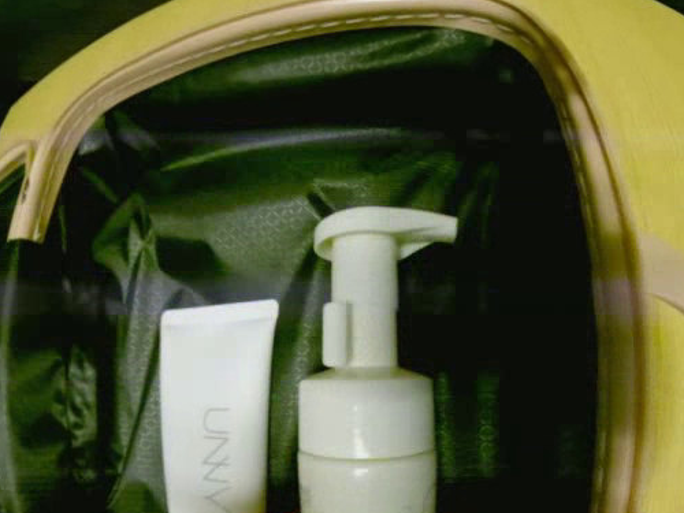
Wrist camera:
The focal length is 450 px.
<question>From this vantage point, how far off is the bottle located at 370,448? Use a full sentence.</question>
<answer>From the lens, the bottle located at 370,448 is about 4 inches away.</answer>
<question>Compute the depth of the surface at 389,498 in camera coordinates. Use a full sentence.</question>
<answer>The distance between the lens and the surface at 389,498 is 4 inches.</answer>
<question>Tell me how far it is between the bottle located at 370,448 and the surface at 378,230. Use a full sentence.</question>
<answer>The distance separating the bottle located at 370,448 and the surface at 378,230 is roughly 3 inches.</answer>
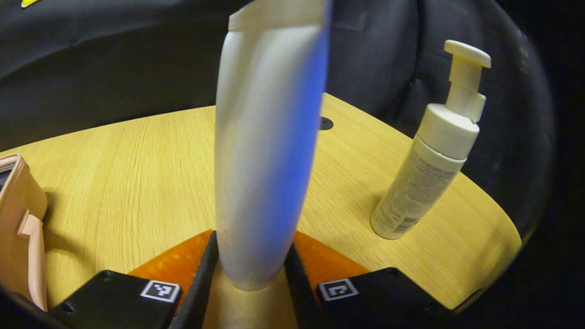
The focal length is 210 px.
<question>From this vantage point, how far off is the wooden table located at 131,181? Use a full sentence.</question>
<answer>From the lens, the wooden table located at 131,181 is about 7 inches away.</answer>
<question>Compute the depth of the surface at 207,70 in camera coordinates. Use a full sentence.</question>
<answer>The distance between the lens and the surface at 207,70 is 12 inches.</answer>
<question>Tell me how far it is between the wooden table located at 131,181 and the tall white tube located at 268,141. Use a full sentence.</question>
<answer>The distance separating the wooden table located at 131,181 and the tall white tube located at 268,141 is roughly 8 inches.</answer>
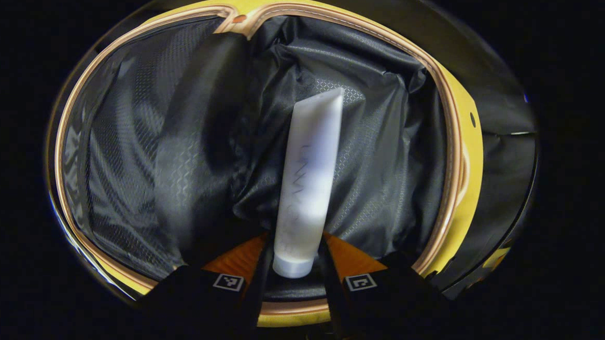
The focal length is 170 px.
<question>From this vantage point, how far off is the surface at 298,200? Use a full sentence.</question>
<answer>From the lens, the surface at 298,200 is about 4 inches away.</answer>
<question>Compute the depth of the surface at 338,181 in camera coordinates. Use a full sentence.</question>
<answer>The distance between the lens and the surface at 338,181 is 6 inches.</answer>
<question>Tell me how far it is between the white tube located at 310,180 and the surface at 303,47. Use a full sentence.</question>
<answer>The distance separating the white tube located at 310,180 and the surface at 303,47 is roughly 7 inches.</answer>
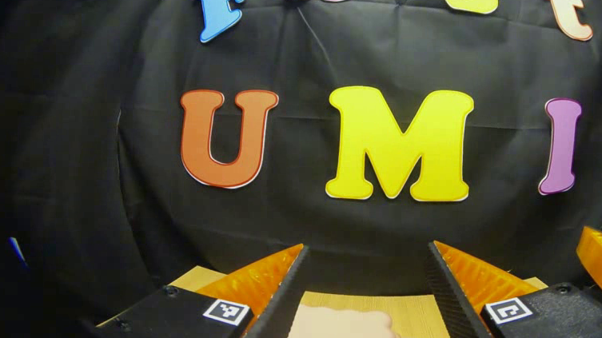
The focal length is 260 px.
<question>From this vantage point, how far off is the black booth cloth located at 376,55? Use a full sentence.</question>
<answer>From the lens, the black booth cloth located at 376,55 is about 19 inches away.</answer>
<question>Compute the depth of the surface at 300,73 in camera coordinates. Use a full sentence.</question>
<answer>The distance between the lens and the surface at 300,73 is 21 inches.</answer>
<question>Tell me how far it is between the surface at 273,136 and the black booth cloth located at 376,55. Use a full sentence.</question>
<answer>The distance separating the surface at 273,136 and the black booth cloth located at 376,55 is roughly 12 inches.</answer>
